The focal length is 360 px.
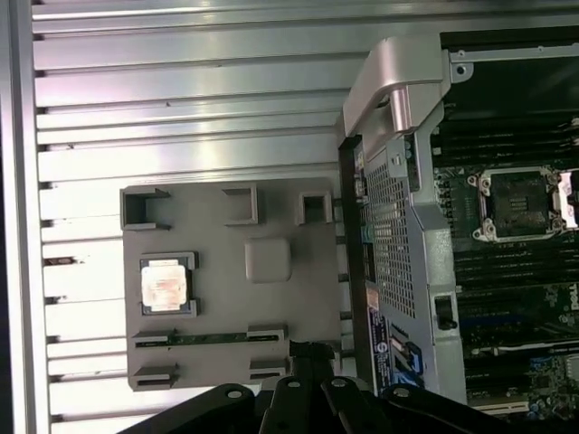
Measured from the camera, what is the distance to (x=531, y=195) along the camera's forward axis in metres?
0.365

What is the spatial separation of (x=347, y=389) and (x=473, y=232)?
30.9 cm

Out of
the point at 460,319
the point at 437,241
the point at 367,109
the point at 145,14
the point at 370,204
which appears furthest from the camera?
the point at 145,14

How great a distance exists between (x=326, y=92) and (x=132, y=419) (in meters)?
0.397

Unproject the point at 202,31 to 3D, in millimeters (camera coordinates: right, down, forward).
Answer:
(-92, -206, 383)

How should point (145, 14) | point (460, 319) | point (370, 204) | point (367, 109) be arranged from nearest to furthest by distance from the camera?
point (367, 109) < point (370, 204) < point (460, 319) < point (145, 14)

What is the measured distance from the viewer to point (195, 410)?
99mm

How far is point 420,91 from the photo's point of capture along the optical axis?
21.7 centimetres

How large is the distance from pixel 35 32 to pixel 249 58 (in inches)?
9.00

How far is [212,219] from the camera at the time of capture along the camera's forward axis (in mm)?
368

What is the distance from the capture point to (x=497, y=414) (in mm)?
357

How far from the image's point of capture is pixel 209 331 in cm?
36.4

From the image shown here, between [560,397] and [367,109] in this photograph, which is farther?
[560,397]

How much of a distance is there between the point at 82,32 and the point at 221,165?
0.208 m

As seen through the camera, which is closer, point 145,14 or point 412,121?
point 412,121

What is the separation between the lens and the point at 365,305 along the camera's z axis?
0.359 metres

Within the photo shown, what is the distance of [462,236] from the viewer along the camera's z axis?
36.4 cm

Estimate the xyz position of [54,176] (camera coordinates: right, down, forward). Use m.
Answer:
(-0.244, -0.048, 0.372)

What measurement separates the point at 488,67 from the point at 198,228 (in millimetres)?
282

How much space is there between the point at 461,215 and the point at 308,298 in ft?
0.586

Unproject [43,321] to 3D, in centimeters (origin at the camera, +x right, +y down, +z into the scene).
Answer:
(-25.1, 10.2, 36.4)

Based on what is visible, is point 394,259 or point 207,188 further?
point 207,188

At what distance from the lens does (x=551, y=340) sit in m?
0.293
